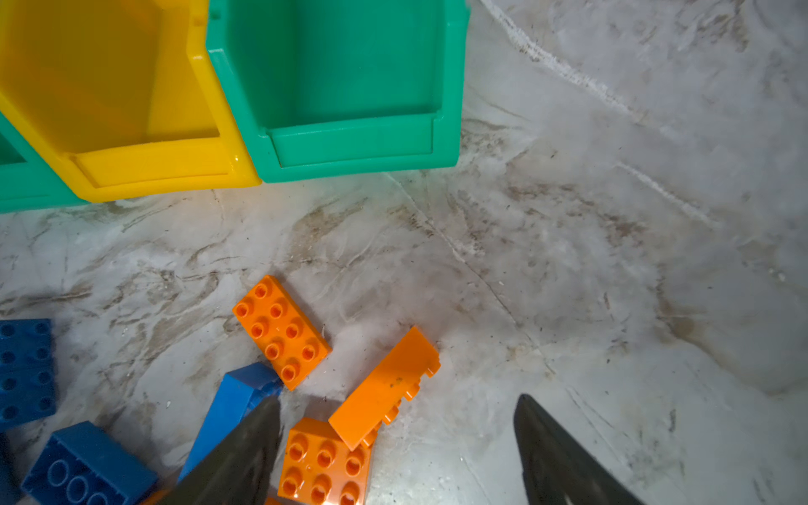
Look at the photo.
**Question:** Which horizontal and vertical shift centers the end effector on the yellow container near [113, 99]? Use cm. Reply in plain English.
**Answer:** The end effector points straight at the yellow container near [113, 99] after shifting 20.3 cm left and 8.9 cm up.

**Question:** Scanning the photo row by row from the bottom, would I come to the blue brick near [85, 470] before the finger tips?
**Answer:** Yes.

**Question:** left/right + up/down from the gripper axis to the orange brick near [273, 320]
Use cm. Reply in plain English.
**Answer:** To line the gripper up with the orange brick near [273, 320] in its own frame, it should move 8.1 cm left and 3.0 cm down.

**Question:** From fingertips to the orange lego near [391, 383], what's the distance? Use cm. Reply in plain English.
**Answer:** Distance from the claw tips to the orange lego near [391, 383] is estimated at 5.4 cm.

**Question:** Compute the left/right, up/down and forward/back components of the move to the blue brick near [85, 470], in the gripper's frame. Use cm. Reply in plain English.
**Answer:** The hand-frame displacement from the fingertips to the blue brick near [85, 470] is 18.9 cm left, 9.8 cm down and 3.2 cm forward.

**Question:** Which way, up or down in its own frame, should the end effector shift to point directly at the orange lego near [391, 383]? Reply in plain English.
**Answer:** In the gripper frame, the vertical direction toward the orange lego near [391, 383] is down.

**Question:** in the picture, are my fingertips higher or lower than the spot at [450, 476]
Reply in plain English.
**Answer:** The fingertips are higher in the picture.

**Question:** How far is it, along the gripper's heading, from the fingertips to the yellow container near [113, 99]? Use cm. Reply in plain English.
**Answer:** In the gripper's forward direction, the gap from the tips to the yellow container near [113, 99] measures 15.9 cm.

